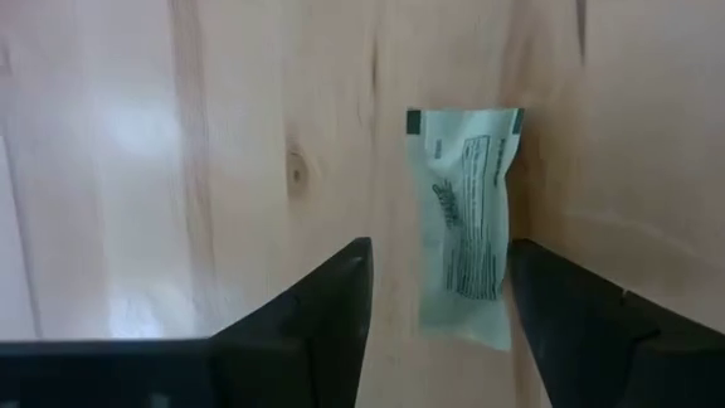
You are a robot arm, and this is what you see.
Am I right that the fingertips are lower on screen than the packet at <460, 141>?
yes

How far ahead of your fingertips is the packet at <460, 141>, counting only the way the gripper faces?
0.3 in

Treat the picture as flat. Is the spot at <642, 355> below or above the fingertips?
below

